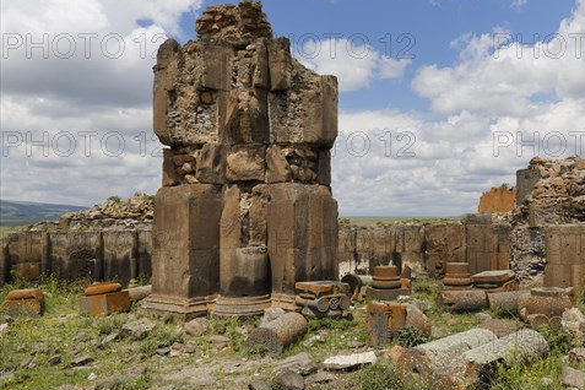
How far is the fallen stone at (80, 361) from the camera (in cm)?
696.1
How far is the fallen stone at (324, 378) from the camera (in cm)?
609.4
